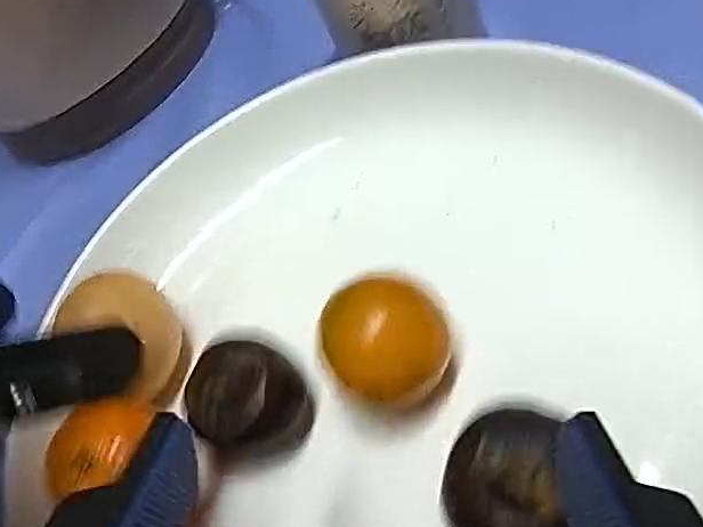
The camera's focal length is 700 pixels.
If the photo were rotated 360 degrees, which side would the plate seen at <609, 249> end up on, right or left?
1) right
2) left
1)
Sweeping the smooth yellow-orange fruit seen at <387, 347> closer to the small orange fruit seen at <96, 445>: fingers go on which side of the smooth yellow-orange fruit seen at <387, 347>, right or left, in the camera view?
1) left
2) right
2)
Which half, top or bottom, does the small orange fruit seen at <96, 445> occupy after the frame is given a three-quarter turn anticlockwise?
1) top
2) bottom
1)
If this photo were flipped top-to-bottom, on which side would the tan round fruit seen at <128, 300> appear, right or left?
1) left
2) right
1)
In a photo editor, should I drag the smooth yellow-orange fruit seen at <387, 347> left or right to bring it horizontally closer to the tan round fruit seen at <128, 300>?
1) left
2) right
1)
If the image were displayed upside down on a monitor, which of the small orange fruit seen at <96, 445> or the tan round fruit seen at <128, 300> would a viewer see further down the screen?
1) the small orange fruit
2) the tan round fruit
2)
